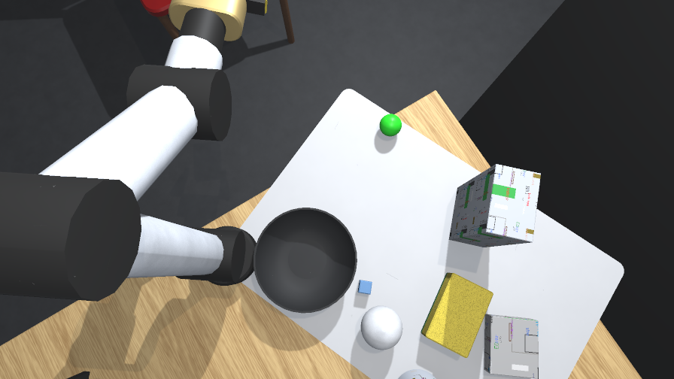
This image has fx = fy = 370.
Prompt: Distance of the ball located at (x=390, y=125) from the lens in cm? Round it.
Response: approx. 65 cm

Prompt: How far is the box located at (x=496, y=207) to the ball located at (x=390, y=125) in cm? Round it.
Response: approx. 24 cm

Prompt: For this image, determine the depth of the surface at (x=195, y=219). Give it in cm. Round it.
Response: approx. 140 cm

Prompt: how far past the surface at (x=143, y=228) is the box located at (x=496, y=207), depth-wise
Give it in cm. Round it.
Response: approx. 20 cm

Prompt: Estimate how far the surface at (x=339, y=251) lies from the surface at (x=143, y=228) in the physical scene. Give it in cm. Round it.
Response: approx. 38 cm

